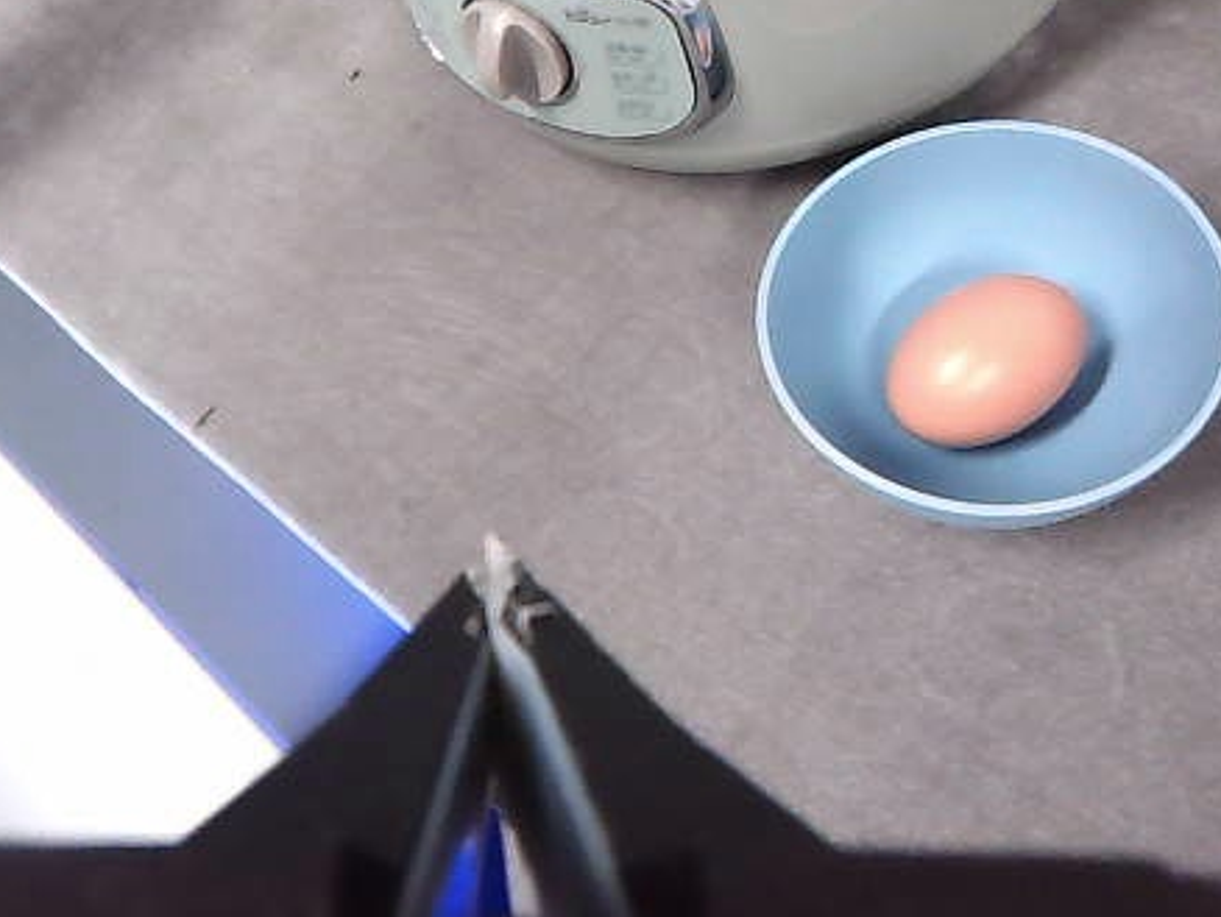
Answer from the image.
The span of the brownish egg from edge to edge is 58 millimeters.
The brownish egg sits 350 millimeters from the camera.
